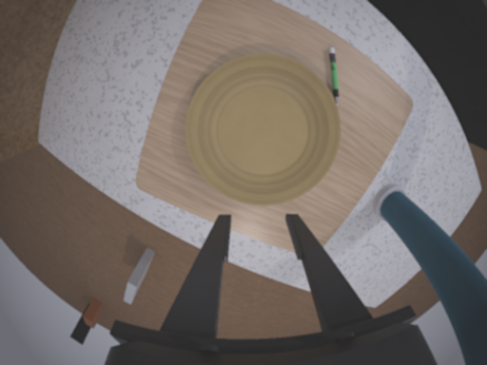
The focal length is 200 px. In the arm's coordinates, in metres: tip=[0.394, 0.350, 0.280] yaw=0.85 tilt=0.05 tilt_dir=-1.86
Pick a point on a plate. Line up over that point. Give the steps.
Plate: at (262, 129)
Where the gripper would land: (254, 135)
Gap right in the image ≈ 0.014 m
Gap up in the image ≈ 0.011 m
Image right, in the arm's axes = (cos(yaw), sin(yaw)) = (cos(0.85), sin(0.85)) = (0.660, 0.751)
Image up, in the arm's axes = (-sin(yaw), cos(yaw)) = (-0.751, 0.660)
Move = gap right * image right + gap up * image up = 0.014 * (0.660, 0.751) + 0.011 * (-0.751, 0.660) = (0.001, 0.018) m
New position = tip + move = (0.394, 0.350) + (0.001, 0.018) = (0.395, 0.368) m
Distance to move = sqrt(0.001^2 + 0.018^2) = 0.018 m
Lined up before the move (within 0.02 m)? 0.018 < 0.02, so yes
